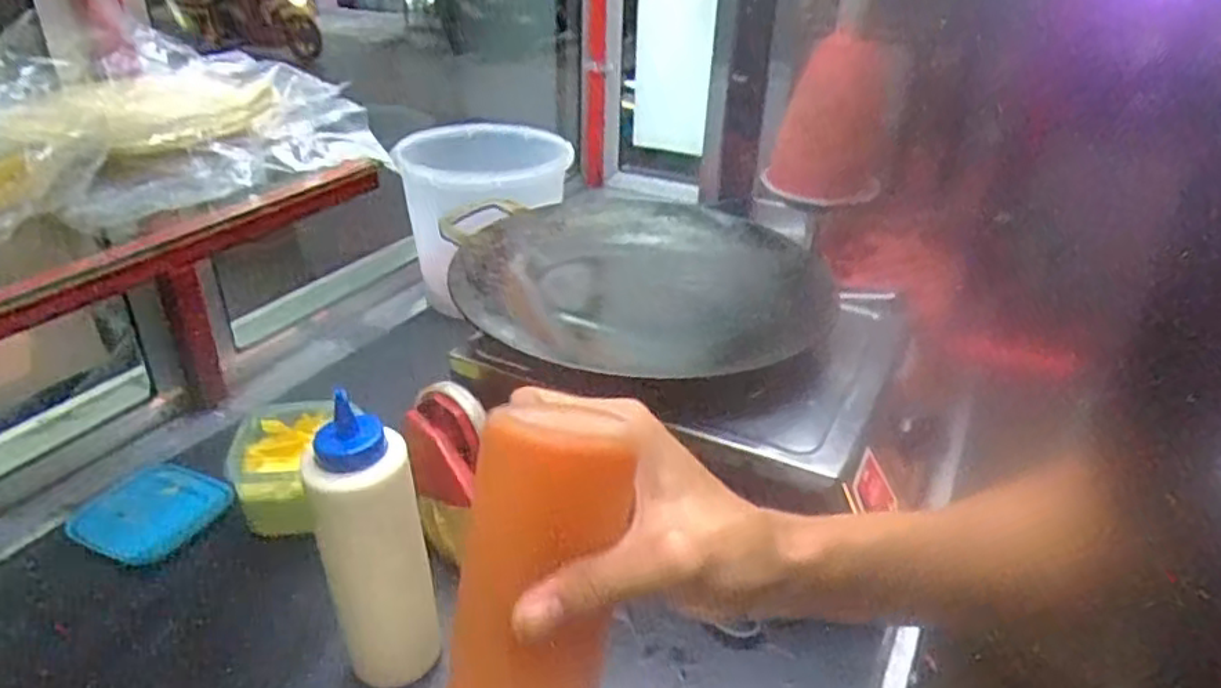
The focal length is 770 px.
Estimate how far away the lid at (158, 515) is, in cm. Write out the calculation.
Edges: (90, 551), (215, 478)
Physical span ≈ 12.0 cm
Span in pixels = sqrt((215 - 90)^2 + (551 - 478)^2) = 145 px
Depth = focal length * physical span / span in pixels = 770 * 12.0 / 145 = 63.7 cm
